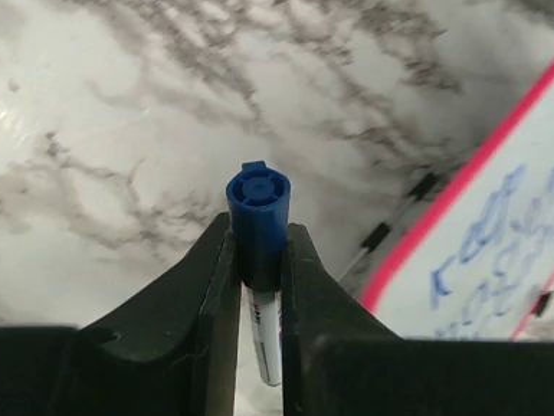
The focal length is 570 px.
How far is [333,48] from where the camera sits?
41.5 centimetres

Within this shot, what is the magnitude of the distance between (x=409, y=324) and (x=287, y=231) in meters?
0.172

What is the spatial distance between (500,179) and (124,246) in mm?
220

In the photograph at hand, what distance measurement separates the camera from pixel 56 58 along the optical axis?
0.322 meters

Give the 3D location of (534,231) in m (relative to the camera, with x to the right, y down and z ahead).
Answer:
(0.178, 0.016, 0.388)

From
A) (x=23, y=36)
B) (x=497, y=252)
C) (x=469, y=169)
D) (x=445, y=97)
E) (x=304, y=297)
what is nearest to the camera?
(x=304, y=297)

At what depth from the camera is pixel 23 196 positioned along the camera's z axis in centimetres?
31.9

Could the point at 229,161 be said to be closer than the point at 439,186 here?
Yes

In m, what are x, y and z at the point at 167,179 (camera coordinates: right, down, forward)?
(-0.070, -0.019, 0.359)

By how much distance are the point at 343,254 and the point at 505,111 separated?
0.722 feet

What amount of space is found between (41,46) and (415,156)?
11.48 inches

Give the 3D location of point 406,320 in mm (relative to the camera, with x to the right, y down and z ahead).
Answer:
(62, 53, 272)

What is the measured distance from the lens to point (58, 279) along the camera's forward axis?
1.085 feet

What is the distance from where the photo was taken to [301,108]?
40.5 cm

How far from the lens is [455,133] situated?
482 mm

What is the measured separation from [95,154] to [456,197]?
20.9 cm

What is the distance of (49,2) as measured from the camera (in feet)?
1.042

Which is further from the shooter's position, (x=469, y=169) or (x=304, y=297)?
(x=469, y=169)

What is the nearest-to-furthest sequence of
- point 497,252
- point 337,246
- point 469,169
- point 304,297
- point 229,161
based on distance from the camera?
point 304,297
point 469,169
point 497,252
point 229,161
point 337,246

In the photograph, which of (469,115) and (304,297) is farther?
(469,115)

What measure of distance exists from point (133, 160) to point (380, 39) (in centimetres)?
21.9

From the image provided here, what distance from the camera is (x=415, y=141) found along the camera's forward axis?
1.508ft

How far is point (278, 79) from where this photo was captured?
1.295 ft
